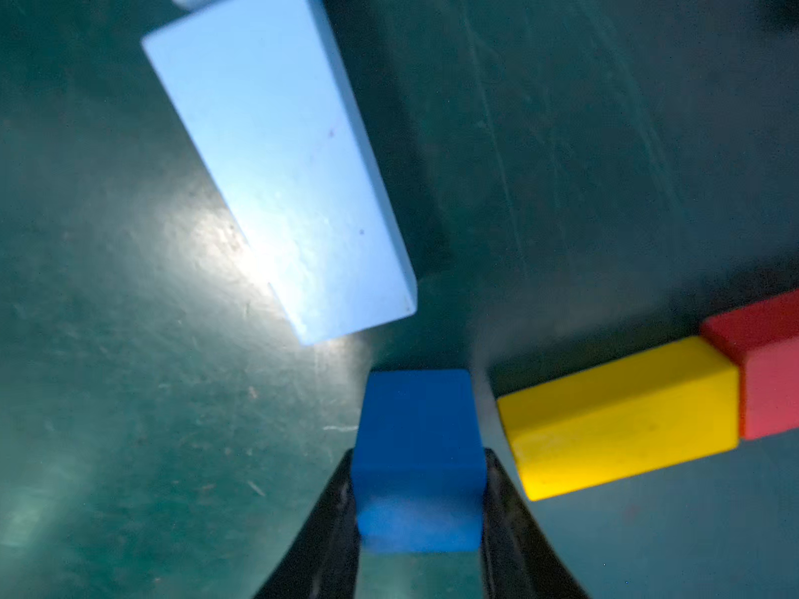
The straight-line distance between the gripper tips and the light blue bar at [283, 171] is 8.3 cm.
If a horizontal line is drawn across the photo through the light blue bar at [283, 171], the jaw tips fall below it.
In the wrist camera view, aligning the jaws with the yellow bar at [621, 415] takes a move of 5.1 cm right and 2.3 cm up.
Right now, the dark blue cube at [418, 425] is 2.3 cm from the gripper tips.
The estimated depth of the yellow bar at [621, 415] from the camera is 8.7 cm.
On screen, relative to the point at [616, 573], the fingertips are higher.
